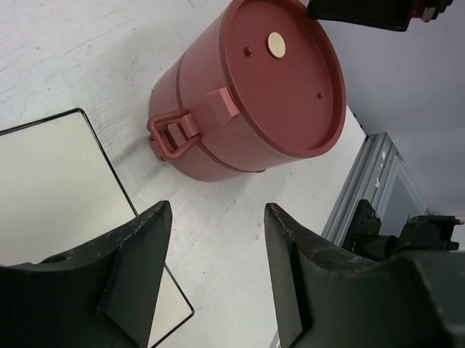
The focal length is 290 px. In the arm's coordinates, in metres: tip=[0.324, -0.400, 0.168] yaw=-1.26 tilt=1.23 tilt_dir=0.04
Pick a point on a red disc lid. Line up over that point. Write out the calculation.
Red disc lid: at (281, 67)
Where the gripper would land: (123, 226)
Gap right in the picture ≈ 0.075 m
Gap up in the picture ≈ 0.126 m
Picture right, in the arm's axes = (cos(yaw), sin(yaw)) = (cos(-1.26), sin(-1.26)) = (0.306, -0.952)
Picture up, in the arm's axes = (-sin(yaw), cos(yaw)) = (0.952, 0.306)
Move = gap right × picture right + gap up × picture up = 0.075 × (0.306, -0.952) + 0.126 × (0.952, 0.306) = (0.143, -0.033) m
New position = tip + move = (0.324, -0.400) + (0.143, -0.033) = (0.467, -0.433) m
Distance to move = √(0.143² + (-0.033)²) = 0.147 m
Lined up already (within 0.02 m)? 0.147 ≥ 0.02, so no
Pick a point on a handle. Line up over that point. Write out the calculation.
Handle: at (170, 156)
Where the gripper would land: (123, 226)
Gap right in the picture ≈ 0.010 m
Gap up in the picture ≈ 0.052 m
Picture right, in the arm's axes = (cos(yaw), sin(yaw)) = (cos(-1.26), sin(-1.26)) = (0.306, -0.952)
Picture up, in the arm's axes = (-sin(yaw), cos(yaw)) = (0.952, 0.306)
Move = gap right × picture right + gap up × picture up = 0.010 × (0.306, -0.952) + 0.052 × (0.952, 0.306) = (0.053, 0.006) m
New position = tip + move = (0.324, -0.400) + (0.053, 0.006) = (0.377, -0.394) m
Distance to move = √(0.053² + 0.006²) = 0.053 m
Lined up already (within 0.02 m)? 0.053 ≥ 0.02, so no
